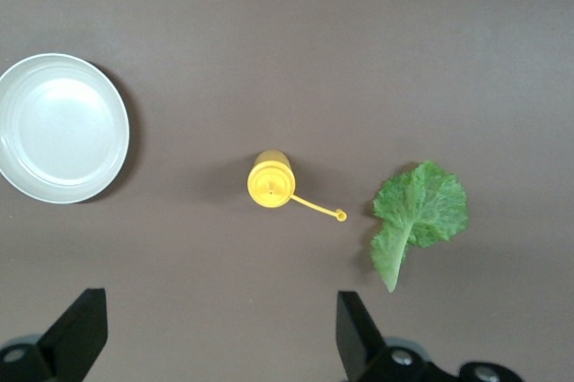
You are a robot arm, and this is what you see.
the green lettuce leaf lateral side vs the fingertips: Right.
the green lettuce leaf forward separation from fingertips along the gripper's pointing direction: 33.2 cm.
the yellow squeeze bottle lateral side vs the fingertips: Right.
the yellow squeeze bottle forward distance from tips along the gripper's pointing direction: 21.6 cm.
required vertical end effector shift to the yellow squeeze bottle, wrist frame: Up: 1.4 cm.
